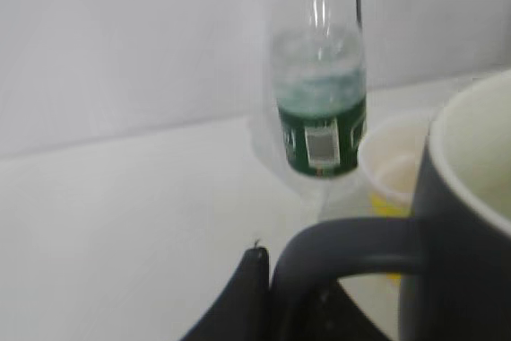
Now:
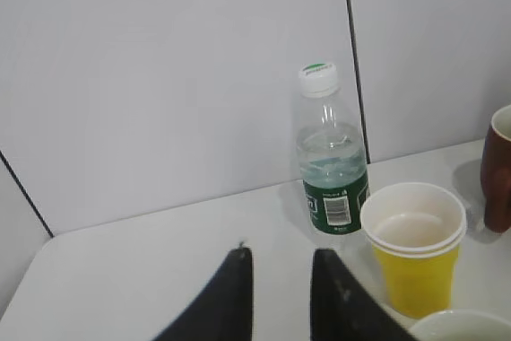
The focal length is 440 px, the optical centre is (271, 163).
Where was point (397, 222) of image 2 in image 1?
[404, 165]
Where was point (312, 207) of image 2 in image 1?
[288, 142]
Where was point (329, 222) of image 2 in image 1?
[311, 163]
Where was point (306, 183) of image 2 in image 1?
[282, 109]
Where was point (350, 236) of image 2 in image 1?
[338, 181]
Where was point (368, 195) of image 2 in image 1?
[365, 128]
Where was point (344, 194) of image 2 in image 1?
[334, 125]
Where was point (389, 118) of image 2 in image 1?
[393, 34]
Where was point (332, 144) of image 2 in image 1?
[320, 56]
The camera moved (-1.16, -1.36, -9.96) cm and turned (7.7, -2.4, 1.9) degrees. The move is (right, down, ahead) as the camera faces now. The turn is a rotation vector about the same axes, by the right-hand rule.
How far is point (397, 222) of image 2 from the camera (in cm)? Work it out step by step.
In image 1: (404, 165)
Lens distortion: small
Without the rotation = (404, 165) rotated by (-7.7, 2.4, -1.9) degrees = (427, 220)
Parallax in x = 427 - 397 = 30 px
Pixels from centre = 427 - 271 = 156 px
Depth = (focal length × move right - pixels from centre × move ahead) / parallax = (440 × (-1.16) - 156 × (-9.96)) / 30 = (-510.4 - (-1553.76)) / 30 = 1043.36 / 30 = 34.8 cm
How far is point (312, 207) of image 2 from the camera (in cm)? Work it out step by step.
In image 1: (288, 142)
Lens distortion: small
Without the rotation = (288, 142) rotated by (-7.7, 2.4, -1.9) degrees = (307, 200)
Parallax in y = 200 - 207 = -7 px, too small to triangulate
Depth ≈ 39.6 cm
